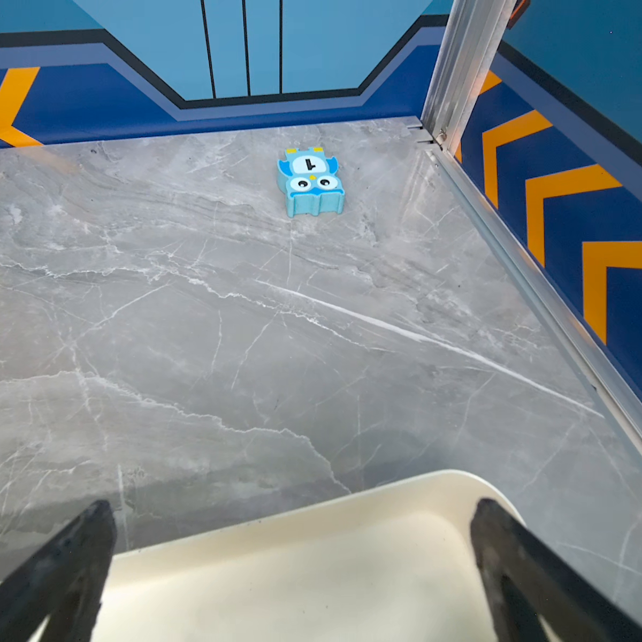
The white plastic tray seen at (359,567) — how much sideways and how much up or down to line up in metres? Answer in JSON. Count left and down as positive.
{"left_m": -0.030, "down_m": 0.085}

how far in front of the tool tip is the white plastic tray, along the approach
In metres, please. Answer in JSON.
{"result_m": 0.038}

